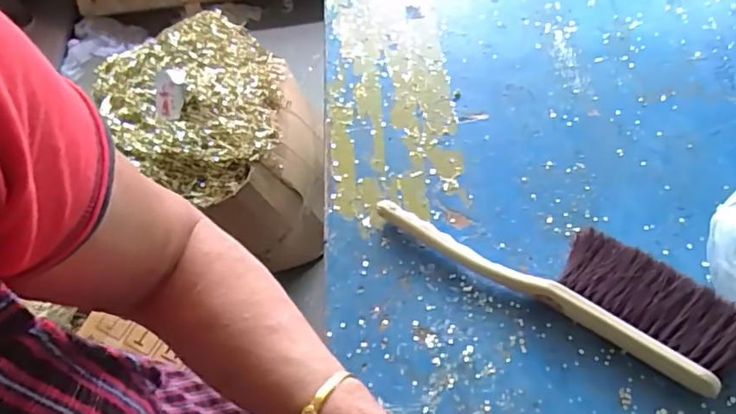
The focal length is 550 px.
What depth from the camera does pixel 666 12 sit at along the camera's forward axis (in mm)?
746

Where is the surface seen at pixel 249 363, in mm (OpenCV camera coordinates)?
(-71, 95, 355)

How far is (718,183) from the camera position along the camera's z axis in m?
0.602

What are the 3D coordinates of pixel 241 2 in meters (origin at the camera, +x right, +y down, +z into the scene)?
(-0.516, -0.849, 2.288)

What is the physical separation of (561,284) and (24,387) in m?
0.459

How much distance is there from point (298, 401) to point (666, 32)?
0.698 m

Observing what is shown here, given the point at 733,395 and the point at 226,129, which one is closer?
the point at 733,395

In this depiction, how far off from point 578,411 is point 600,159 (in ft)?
0.973

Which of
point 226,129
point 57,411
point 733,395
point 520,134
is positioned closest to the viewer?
point 57,411

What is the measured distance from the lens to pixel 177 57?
1.347 metres

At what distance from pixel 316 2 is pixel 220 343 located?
1972 mm

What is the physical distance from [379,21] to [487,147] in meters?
0.318

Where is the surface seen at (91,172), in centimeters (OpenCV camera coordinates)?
(-12.7, -1.7, 26.9)

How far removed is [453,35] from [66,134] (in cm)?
64.3

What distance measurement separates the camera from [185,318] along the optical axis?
36.7 cm

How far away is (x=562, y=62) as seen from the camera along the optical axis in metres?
0.739

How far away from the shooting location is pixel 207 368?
37.5 centimetres

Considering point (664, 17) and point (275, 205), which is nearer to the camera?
point (664, 17)

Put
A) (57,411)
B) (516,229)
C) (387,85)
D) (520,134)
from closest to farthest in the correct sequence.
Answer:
(57,411) → (516,229) → (520,134) → (387,85)

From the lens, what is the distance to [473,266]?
0.592m

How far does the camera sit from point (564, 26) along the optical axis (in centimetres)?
77.2

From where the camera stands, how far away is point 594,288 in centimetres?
53.8
